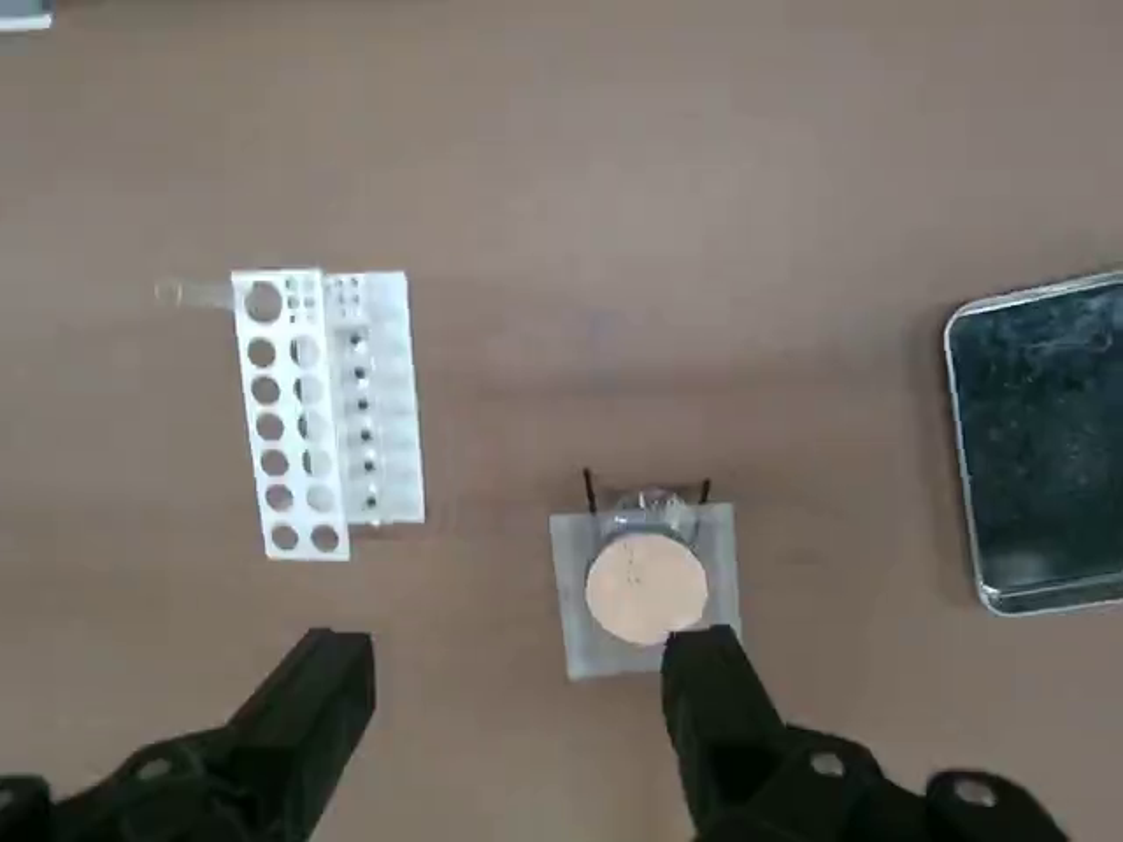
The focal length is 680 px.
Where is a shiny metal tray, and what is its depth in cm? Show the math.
Position in the image: (1036, 355)
Endpoints: (1031, 289), (1070, 608)
Apparent size = √((1070 − 1031)² + (608 − 289)²) = 321 px
Physical size ≈ 26.5 cm
Distance from the camera = focal length × physical size ÷ apparent size = 680 × 26.5 ÷ 321 = 56.1 cm
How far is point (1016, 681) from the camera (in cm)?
58.7
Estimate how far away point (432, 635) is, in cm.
64.0
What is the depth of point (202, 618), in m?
0.67
